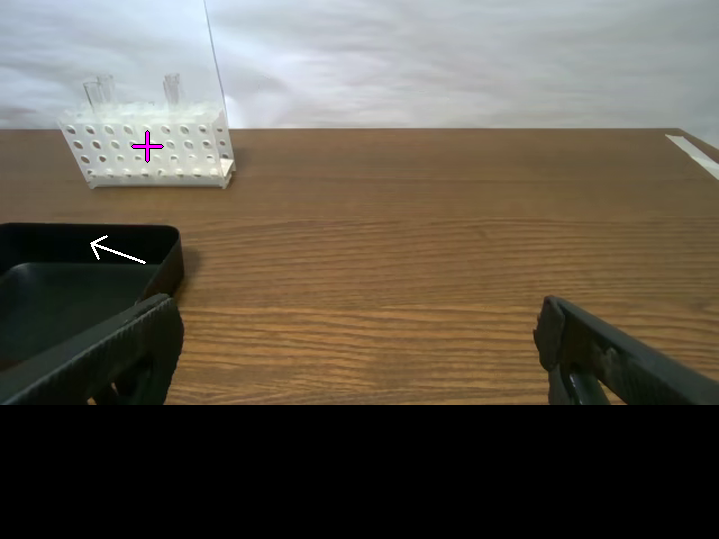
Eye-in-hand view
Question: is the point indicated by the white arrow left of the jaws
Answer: Yes.

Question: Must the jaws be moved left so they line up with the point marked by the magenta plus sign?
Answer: Yes.

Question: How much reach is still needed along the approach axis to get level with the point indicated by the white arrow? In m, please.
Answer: Roughly 0.18 m ahead of the tips.

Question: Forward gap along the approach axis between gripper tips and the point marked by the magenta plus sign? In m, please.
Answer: Around 0.32 m to go.

